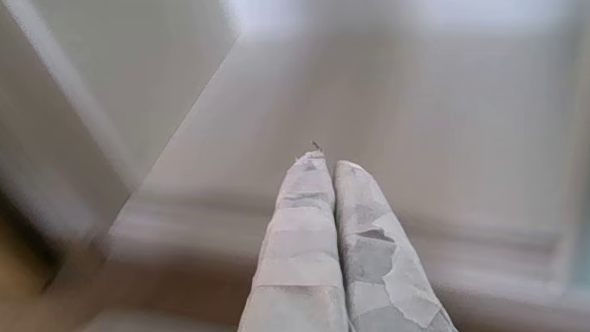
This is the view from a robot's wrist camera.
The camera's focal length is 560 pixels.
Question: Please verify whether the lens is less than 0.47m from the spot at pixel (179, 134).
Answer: No

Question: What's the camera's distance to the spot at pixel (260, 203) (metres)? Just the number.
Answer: 0.967

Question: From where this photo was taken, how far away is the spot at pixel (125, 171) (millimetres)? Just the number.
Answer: 1043

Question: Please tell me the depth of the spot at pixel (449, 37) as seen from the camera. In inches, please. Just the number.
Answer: 42.3

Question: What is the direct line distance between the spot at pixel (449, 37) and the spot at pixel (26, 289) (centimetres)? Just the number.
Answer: 92.3

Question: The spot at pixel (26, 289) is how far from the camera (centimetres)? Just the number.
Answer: 101.8

